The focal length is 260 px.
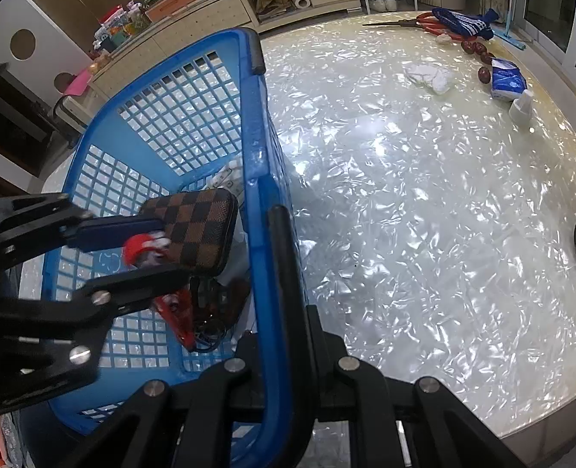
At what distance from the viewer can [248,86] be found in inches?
4.42

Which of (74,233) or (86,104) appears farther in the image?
(86,104)

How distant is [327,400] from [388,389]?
0.018 m

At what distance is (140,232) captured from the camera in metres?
0.139

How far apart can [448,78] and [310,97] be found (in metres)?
0.176

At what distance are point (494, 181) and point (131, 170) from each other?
0.358 meters

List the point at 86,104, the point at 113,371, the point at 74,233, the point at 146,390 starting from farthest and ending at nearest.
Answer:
1. the point at 86,104
2. the point at 113,371
3. the point at 74,233
4. the point at 146,390

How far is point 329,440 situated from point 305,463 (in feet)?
0.108

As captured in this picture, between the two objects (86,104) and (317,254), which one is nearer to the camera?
(317,254)

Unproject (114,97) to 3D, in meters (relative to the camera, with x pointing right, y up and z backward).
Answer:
(-0.157, 0.127, -0.177)

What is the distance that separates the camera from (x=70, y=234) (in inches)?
4.24

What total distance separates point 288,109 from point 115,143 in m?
0.200

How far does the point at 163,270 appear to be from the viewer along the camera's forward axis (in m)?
0.120

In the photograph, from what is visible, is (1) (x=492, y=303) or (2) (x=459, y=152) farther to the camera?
(2) (x=459, y=152)

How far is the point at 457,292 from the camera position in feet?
0.580

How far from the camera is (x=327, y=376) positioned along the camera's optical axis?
0.238 ft

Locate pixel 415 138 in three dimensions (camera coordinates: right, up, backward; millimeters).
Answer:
(130, 98, -233)

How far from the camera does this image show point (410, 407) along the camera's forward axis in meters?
0.058

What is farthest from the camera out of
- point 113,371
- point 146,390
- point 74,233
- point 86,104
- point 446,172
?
point 86,104

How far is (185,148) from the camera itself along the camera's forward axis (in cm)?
25.0

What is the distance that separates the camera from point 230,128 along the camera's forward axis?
24.1cm

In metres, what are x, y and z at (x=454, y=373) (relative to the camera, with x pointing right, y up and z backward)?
(0.132, -0.109, -0.155)

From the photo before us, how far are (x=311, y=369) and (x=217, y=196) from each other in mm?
148
